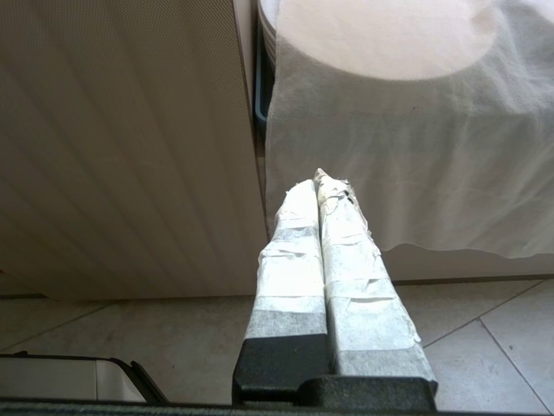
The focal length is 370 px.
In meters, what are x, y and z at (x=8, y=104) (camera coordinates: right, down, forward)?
(-0.213, -0.082, 0.293)

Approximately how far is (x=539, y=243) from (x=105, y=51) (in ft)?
1.867

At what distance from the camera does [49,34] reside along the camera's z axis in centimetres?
23.9

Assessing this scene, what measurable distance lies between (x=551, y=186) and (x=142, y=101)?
0.428m

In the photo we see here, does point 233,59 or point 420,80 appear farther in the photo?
point 420,80

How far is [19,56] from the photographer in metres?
0.255

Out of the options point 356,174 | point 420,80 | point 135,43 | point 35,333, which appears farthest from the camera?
point 35,333

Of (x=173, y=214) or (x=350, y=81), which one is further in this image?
(x=173, y=214)

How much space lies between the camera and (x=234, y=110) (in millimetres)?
294

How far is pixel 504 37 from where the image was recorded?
0.339 meters

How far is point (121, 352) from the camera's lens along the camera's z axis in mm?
740

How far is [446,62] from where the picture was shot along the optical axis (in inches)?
12.56

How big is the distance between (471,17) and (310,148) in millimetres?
212

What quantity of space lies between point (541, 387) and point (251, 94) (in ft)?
2.396

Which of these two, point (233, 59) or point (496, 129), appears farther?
point (496, 129)

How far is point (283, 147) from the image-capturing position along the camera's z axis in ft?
1.159

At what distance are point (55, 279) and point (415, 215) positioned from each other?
2.000ft

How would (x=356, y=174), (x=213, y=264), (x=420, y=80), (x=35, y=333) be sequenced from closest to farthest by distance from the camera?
(x=420, y=80) → (x=356, y=174) → (x=213, y=264) → (x=35, y=333)

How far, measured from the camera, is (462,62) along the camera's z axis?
319 millimetres

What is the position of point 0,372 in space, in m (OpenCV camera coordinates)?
(-0.315, 0.187, 0.417)

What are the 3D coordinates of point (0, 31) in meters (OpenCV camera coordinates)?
(-0.179, -0.114, 0.238)

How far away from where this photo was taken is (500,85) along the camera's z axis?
0.323 metres

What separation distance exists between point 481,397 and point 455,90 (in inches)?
22.96
